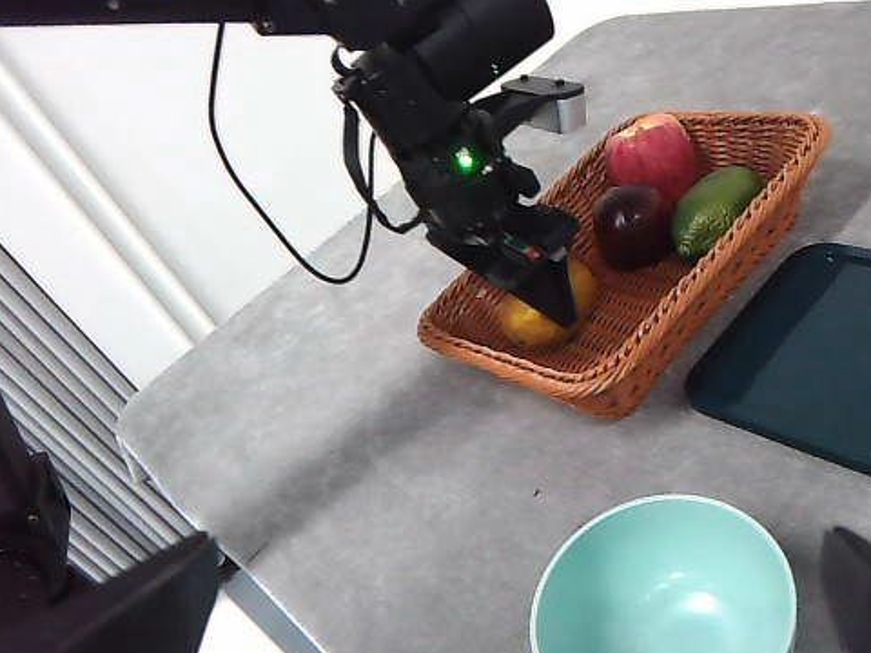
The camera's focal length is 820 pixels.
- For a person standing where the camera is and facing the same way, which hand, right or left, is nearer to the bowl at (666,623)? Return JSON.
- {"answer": "right"}
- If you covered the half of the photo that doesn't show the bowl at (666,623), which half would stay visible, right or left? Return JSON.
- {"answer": "right"}
